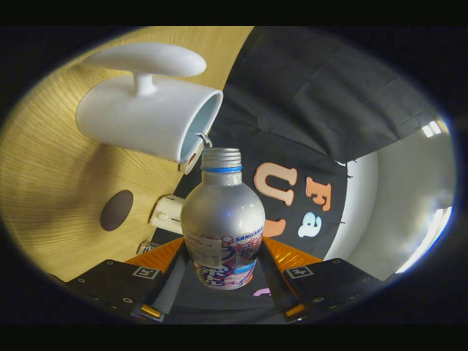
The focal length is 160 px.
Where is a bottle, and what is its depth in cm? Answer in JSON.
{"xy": [223, 219], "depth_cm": 9.3}
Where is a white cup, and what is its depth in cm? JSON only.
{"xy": [146, 117], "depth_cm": 8.0}
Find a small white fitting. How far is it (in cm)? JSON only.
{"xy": [166, 213], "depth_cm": 50.9}
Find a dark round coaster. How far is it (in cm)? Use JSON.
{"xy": [116, 210], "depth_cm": 24.4}
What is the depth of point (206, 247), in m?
0.098
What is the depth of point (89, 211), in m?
0.160
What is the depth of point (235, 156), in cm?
9.9
